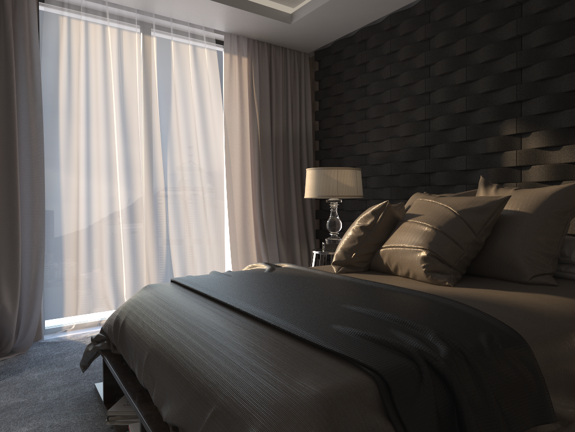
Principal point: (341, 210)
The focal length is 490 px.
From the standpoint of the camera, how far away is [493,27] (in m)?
3.17

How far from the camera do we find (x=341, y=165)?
185 inches

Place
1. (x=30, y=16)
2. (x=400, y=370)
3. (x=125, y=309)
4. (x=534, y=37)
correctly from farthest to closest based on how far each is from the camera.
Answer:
(x=30, y=16) → (x=534, y=37) → (x=125, y=309) → (x=400, y=370)

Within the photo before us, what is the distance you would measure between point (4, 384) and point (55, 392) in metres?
0.36

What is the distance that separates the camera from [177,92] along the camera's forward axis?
4.19m

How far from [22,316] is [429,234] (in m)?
2.83

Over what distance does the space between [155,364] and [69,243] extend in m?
2.32

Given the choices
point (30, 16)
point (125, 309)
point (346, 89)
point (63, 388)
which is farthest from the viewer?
point (346, 89)

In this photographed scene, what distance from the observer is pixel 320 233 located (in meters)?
4.97

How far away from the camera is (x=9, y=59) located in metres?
3.26

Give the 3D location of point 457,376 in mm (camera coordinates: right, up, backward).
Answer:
(299, -429, -1281)

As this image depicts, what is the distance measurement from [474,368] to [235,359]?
656 mm

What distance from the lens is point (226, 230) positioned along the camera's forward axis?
14.8 ft

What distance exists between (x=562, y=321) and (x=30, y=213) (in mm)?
3326

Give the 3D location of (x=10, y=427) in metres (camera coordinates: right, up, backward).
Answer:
(-1.46, -0.95, -2.18)

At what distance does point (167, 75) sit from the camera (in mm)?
4089

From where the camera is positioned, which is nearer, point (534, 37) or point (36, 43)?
point (534, 37)

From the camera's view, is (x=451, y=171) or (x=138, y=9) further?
(x=138, y=9)

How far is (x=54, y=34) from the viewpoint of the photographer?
351cm

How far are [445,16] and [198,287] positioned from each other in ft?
8.44

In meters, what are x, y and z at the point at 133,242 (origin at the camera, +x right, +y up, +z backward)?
(-1.65, -0.25, -3.92)

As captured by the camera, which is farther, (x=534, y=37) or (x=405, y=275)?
(x=534, y=37)

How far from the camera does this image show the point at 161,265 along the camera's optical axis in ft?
13.4
